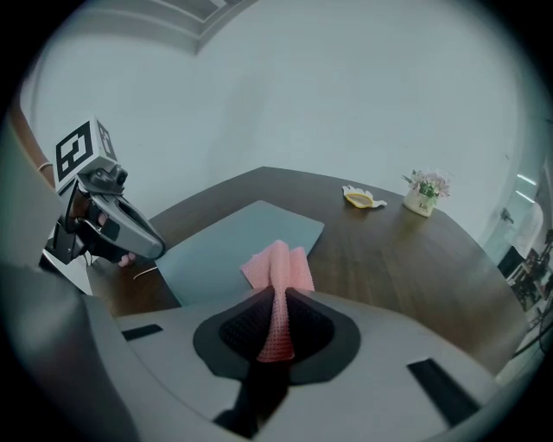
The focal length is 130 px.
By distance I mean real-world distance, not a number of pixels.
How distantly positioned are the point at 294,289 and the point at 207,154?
1034 millimetres

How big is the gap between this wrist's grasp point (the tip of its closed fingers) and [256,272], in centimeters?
3.0

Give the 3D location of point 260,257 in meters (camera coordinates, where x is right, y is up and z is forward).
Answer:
(-0.020, -0.038, 0.137)

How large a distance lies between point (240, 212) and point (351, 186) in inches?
17.76

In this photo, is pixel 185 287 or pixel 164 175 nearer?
pixel 185 287

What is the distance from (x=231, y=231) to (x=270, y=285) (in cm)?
11.4

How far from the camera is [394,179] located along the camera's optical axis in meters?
0.553

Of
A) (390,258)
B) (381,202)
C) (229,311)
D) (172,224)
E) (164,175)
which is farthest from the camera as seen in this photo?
(164,175)

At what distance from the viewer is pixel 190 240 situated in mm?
173

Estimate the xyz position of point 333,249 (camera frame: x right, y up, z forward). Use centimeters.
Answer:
(8.6, -4.4, 19.3)

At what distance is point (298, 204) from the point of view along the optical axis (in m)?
0.326

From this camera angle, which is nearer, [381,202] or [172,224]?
[172,224]

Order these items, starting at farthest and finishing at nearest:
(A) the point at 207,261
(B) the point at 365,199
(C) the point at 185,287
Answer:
1. (B) the point at 365,199
2. (A) the point at 207,261
3. (C) the point at 185,287

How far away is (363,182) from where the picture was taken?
620mm

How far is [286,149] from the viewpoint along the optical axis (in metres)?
0.666

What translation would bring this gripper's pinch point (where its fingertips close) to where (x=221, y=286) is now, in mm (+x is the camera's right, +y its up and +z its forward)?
(-52, -13, 14)

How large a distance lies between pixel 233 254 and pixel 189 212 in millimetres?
188

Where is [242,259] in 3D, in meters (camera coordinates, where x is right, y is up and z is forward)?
(-0.044, -0.046, 0.152)

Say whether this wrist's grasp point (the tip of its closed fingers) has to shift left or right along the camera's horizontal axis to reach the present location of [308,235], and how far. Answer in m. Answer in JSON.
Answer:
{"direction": "right", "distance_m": 0.053}

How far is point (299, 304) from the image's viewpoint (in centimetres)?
8.2

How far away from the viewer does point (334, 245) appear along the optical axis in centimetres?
20.2

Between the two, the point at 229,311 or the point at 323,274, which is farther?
the point at 323,274

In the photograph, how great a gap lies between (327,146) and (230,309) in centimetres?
74.2

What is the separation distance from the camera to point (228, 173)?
837 mm

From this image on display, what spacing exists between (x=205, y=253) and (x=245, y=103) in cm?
85.1

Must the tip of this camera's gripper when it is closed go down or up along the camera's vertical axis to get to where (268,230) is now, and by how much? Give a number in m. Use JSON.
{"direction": "up", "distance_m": 0.040}

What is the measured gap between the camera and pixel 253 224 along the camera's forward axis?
0.216 metres
